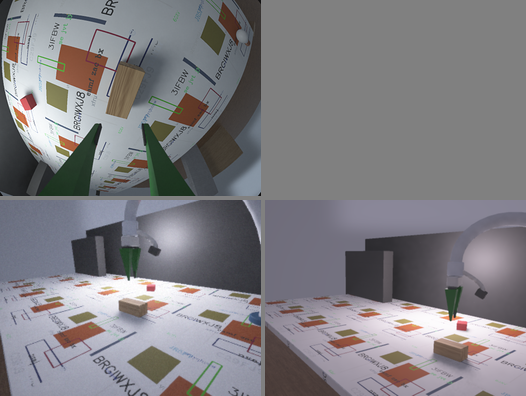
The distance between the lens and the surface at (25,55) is 17.3 cm.
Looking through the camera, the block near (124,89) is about 19.0 cm away.
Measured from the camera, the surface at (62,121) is 28.9 cm away.
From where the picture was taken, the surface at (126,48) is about 19.6 cm away.
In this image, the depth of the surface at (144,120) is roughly 28.8 cm.
